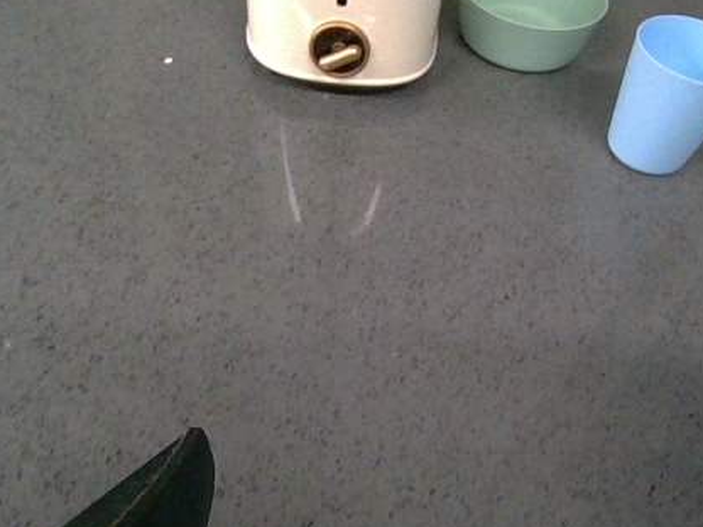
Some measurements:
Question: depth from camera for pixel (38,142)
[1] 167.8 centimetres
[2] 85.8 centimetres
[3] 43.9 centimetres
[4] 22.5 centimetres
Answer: 3

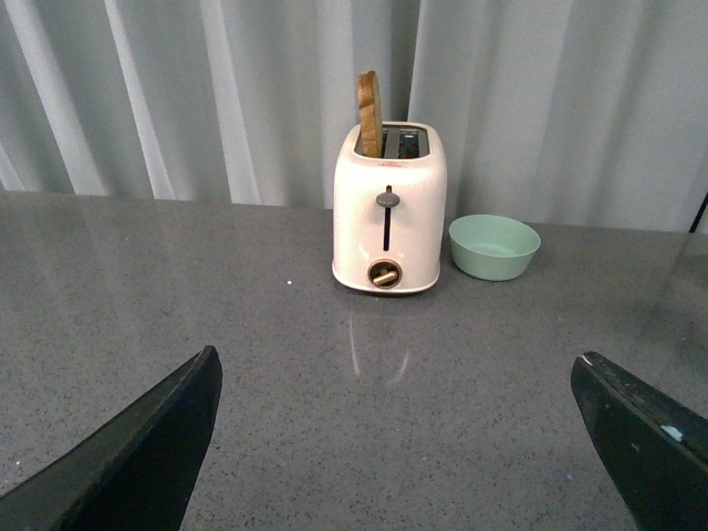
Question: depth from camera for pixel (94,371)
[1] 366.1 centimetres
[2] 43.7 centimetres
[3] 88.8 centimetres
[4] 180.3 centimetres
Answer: 2

